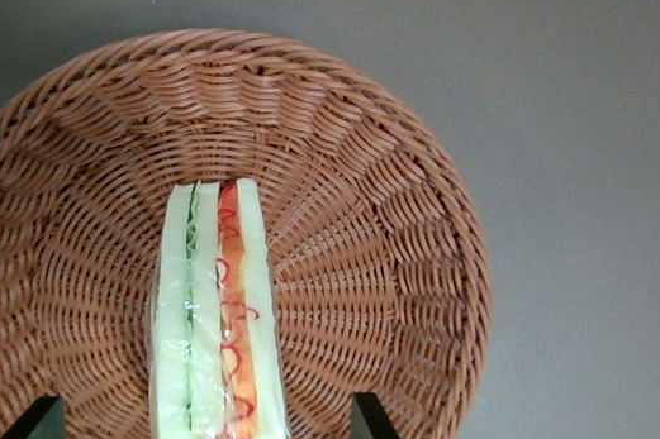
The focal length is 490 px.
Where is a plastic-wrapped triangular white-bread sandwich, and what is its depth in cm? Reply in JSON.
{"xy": [219, 425], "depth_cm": 18.9}
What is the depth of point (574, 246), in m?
0.317
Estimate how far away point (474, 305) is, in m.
0.260
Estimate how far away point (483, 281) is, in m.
0.262
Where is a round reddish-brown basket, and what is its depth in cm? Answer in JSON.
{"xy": [39, 251], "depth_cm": 28.0}
